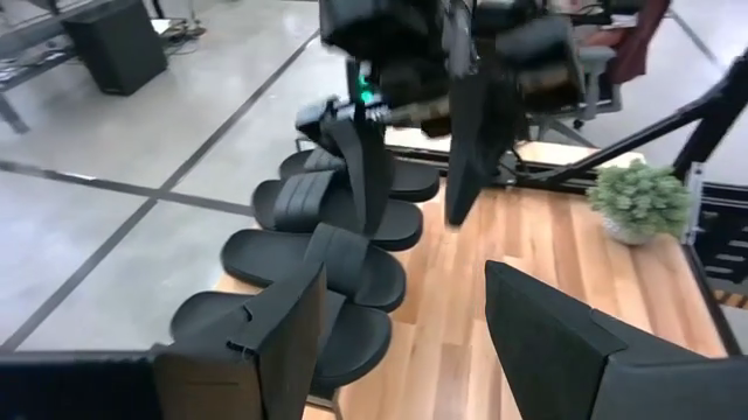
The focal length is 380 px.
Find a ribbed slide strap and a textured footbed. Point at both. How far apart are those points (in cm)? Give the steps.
Ribbed slide strap: pixel (341, 250), depth: about 44.5 cm
Textured footbed: pixel (261, 252), depth: about 47.7 cm
Offset in the image plane: about 10.5 cm
Depth offset = 47.7 - 44.5 = 3.2 cm
Total distance = sqrt(offset in the image plane^2 + depth offset^2) = sqrt(10.5^2 + 3.2^2) = 11.0 cm
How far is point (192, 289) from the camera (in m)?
1.723
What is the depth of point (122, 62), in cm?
296.1
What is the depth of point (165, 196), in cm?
220.2
